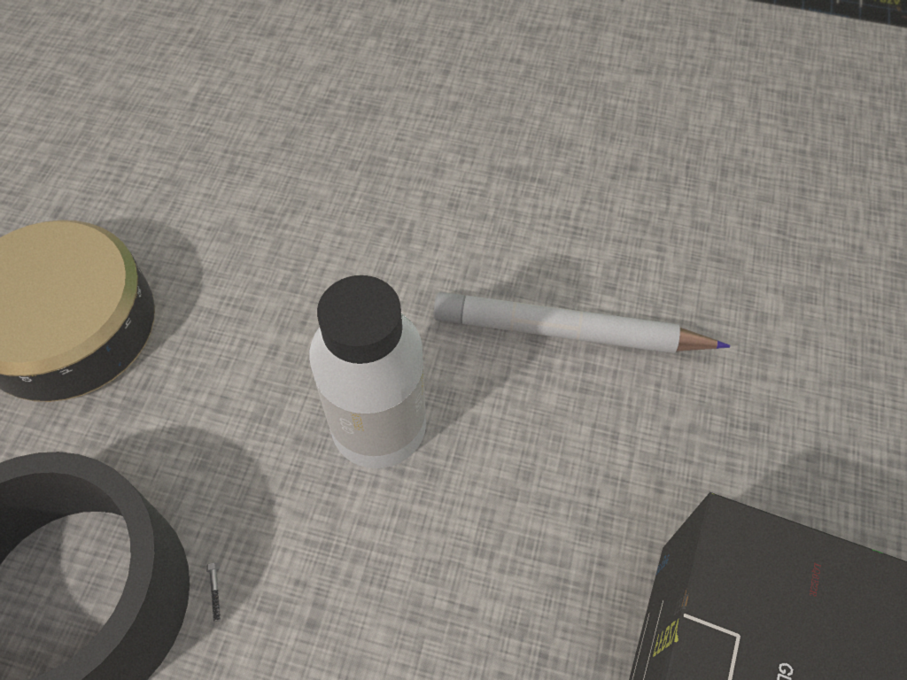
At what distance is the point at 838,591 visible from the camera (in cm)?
26.9

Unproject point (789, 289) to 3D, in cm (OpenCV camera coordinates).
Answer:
(17.2, -2.6, 41.6)

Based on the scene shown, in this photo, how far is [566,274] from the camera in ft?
1.38

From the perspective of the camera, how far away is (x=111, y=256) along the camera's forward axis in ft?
1.25

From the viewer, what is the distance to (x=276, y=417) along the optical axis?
378mm

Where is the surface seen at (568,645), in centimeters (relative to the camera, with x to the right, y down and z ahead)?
(4.6, 12.4, 32.9)

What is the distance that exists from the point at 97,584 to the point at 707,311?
30.8 cm

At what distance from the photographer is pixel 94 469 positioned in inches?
12.35

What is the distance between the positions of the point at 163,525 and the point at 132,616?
0.148 ft

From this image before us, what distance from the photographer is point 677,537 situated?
322 millimetres

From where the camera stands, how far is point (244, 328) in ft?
1.32

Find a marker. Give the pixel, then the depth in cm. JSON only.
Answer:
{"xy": [569, 324], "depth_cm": 38.9}

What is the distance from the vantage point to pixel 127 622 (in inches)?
11.25

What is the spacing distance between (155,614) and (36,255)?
0.18 metres

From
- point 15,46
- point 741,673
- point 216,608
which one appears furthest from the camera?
point 15,46

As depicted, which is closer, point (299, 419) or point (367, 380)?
point (367, 380)

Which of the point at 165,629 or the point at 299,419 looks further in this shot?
the point at 299,419

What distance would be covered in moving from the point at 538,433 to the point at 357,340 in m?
0.12

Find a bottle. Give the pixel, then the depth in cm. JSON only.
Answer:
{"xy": [368, 372], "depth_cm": 29.8}
